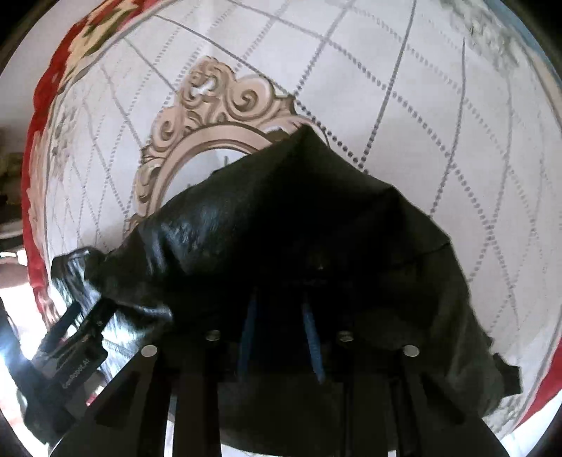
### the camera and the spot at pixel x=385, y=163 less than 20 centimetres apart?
Yes

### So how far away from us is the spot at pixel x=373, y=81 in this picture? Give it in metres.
0.094 metres

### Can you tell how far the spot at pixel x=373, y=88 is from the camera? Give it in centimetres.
9.5 centimetres

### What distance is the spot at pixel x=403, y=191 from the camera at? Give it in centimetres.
10.2 centimetres

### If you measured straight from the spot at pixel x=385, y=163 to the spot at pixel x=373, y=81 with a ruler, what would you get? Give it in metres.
0.054 metres

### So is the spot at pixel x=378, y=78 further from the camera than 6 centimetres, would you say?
Yes

